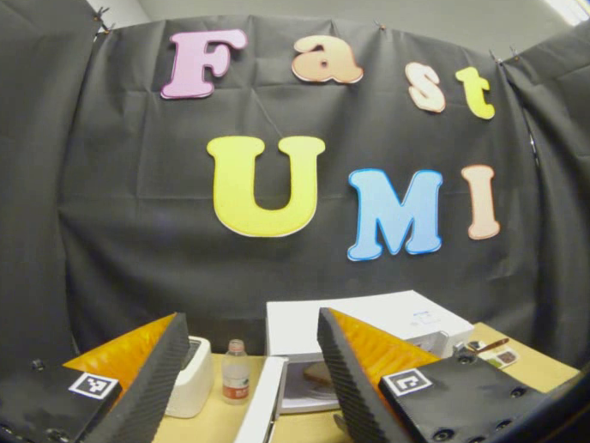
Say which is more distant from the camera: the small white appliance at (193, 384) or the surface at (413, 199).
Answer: surface at (413, 199)
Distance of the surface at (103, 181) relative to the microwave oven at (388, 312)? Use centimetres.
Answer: 89.2
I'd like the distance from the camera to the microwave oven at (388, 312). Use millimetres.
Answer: 599
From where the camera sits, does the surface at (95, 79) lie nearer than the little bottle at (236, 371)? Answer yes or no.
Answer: No
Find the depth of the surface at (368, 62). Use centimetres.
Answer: 82.8
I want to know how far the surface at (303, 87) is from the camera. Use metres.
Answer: 0.805
